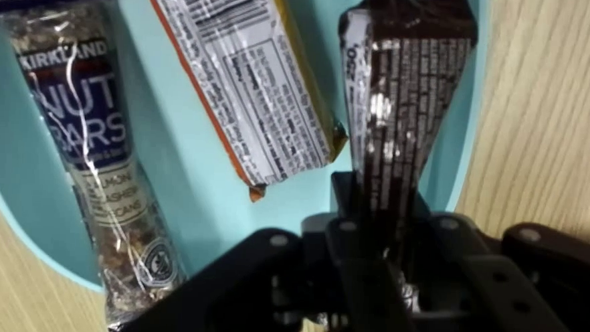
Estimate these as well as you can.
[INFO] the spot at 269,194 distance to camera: 0.233 m
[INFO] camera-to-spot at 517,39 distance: 0.198 m
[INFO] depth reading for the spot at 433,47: 0.115 m
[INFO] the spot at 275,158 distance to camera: 0.183 m
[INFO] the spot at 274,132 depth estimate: 0.177 m
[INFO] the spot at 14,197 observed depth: 0.198 m
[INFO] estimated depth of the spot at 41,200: 0.210 m
